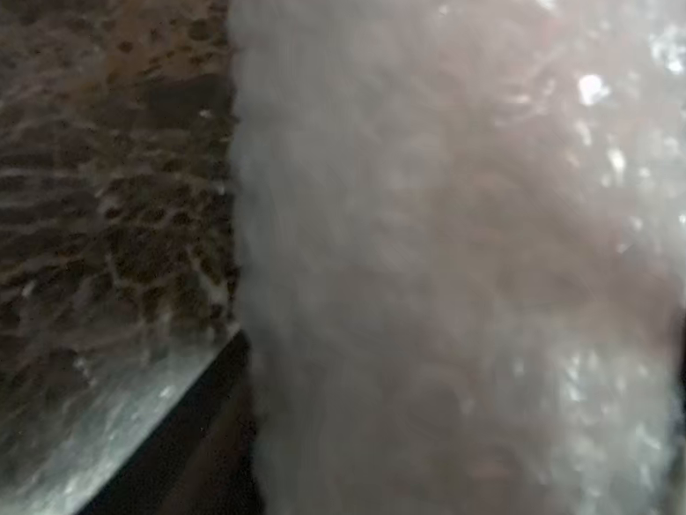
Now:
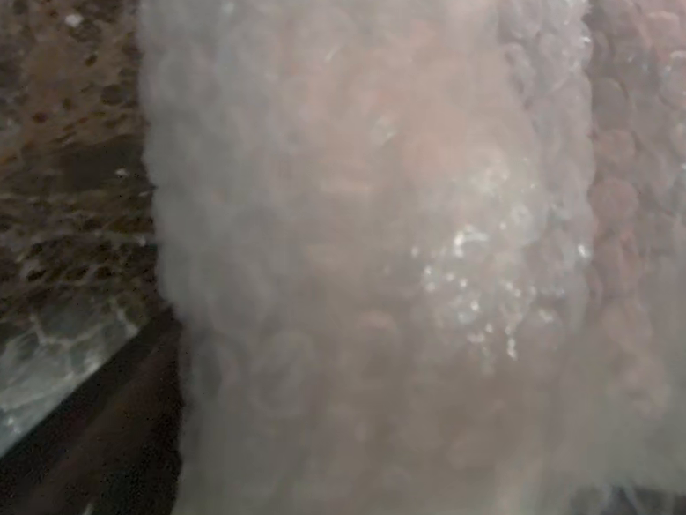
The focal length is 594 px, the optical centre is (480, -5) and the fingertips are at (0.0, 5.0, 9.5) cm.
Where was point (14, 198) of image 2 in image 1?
[96, 129]
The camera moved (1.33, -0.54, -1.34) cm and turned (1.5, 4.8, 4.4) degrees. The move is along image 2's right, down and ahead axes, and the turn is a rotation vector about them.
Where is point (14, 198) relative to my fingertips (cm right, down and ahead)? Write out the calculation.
Match in image 1: (96, 129)
Lens distortion: small
Corrected for the turn = (96, 129) rotated by (-1.5, -4.8, -4.4) degrees = (31, 187)
Parallax in x = 31 - 14 = 17 px
Pixels from centre = 31 - 480 = -449 px
Depth = (focal length * move right - pixels from centre * move ahead) / parallax = (594 * 1.33 - (-449) * (-1.34)) / 17 = (790.02 - 601.66) / 17 = 188.36 / 17 = 11.1 cm
Right of the camera ~ -8.7 cm
Down from the camera ~ 3.6 cm
From the fingertips = (right, down, depth) - fingertips = (-8.7, 3.6, 11.1) - (0.0, 5.0, 9.5) = (-8.7, -1.4, 1.6) cm
Would closing now pinch that exact spot? no
